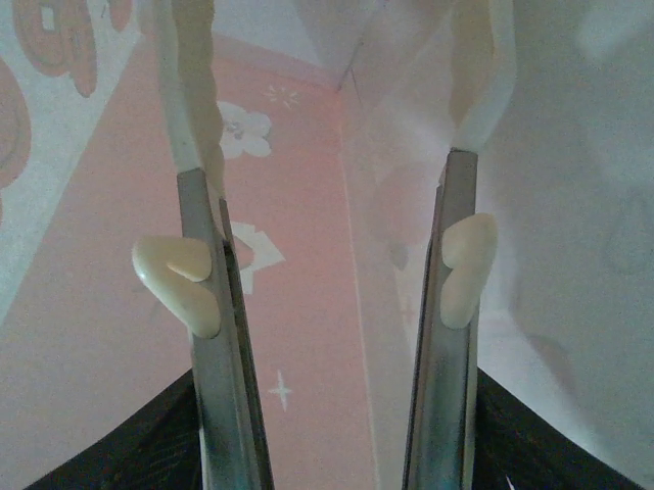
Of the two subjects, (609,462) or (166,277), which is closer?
(166,277)

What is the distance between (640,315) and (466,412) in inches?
2.56

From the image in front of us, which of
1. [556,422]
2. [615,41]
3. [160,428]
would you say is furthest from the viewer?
[556,422]

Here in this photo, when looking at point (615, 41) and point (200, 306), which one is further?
point (615, 41)

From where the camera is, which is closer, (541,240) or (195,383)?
(195,383)

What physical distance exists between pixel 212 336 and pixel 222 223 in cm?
2.5

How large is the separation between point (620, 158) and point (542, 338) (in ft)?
0.194

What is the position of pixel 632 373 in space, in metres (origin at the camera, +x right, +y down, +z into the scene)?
(0.082, 0.035, 0.106)

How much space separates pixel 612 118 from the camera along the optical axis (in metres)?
0.107

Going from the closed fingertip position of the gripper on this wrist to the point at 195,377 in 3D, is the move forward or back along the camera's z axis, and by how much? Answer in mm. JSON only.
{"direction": "back", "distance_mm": 20}

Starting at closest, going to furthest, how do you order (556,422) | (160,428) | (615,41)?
(160,428)
(615,41)
(556,422)

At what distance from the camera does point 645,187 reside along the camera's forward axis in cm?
10.1

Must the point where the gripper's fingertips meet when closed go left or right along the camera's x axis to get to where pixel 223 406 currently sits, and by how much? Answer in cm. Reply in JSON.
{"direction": "left", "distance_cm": 2.1}

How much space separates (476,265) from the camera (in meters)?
0.079

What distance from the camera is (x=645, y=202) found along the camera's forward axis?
0.332 ft

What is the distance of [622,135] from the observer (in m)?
0.105

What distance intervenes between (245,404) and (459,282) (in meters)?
0.047

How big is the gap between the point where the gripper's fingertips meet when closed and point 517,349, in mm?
77

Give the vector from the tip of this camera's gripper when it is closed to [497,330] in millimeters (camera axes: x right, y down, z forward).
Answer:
(60, -1, 49)

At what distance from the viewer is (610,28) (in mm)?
106

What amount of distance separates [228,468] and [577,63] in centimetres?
13.5

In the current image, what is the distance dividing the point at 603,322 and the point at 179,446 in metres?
0.114

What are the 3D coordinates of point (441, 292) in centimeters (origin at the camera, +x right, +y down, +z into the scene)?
(2.3, 1.0, 7.9)

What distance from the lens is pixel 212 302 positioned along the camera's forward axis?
0.257ft

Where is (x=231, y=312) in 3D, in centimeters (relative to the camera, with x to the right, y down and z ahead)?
(-1.9, 1.4, 7.9)

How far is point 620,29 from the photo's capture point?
10.4cm

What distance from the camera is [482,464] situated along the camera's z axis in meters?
0.079
